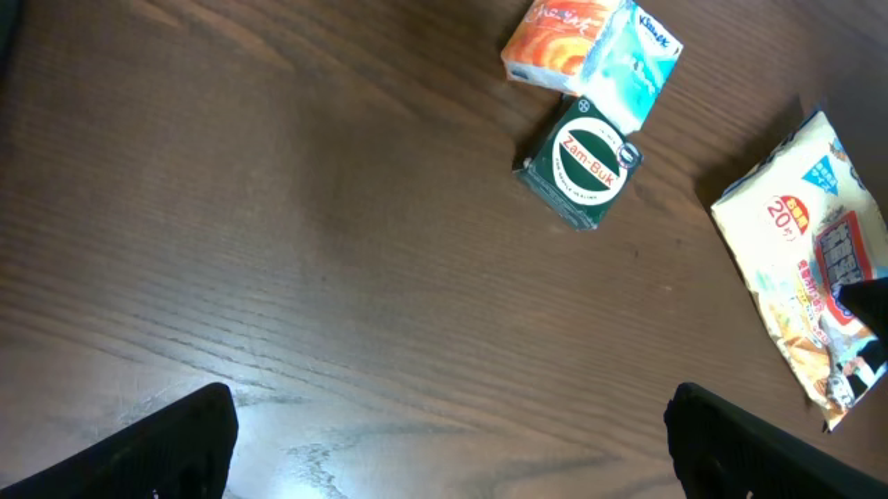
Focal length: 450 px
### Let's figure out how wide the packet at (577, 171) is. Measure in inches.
2.4

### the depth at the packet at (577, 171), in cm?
28.4

